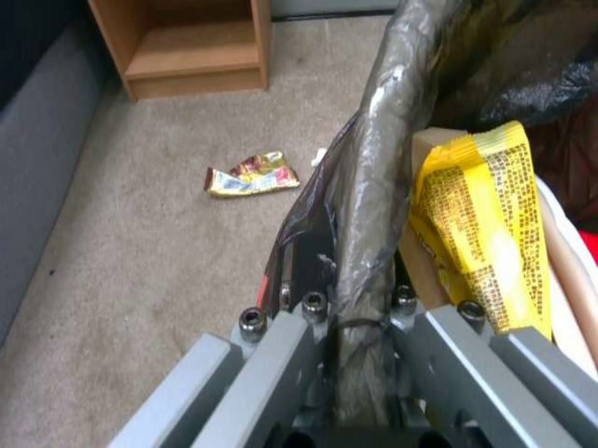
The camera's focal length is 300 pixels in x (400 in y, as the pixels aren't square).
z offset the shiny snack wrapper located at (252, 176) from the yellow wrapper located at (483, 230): 52 cm
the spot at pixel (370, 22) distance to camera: 100 cm
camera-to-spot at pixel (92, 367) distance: 52 cm
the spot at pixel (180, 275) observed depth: 59 cm
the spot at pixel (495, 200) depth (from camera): 15 cm
